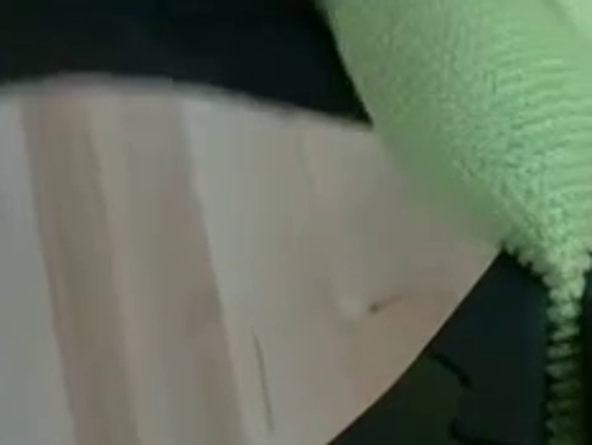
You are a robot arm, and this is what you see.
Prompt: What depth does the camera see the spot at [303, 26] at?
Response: 0.120 metres

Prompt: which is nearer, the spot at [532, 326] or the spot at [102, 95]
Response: the spot at [532, 326]

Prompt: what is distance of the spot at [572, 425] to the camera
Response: 0.087 metres

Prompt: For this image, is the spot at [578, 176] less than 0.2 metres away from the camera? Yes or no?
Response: yes

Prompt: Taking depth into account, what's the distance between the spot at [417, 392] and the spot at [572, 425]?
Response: 0.028 metres

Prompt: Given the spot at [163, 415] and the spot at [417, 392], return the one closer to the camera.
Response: the spot at [417, 392]

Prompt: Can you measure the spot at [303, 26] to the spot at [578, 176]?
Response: 0.045 metres

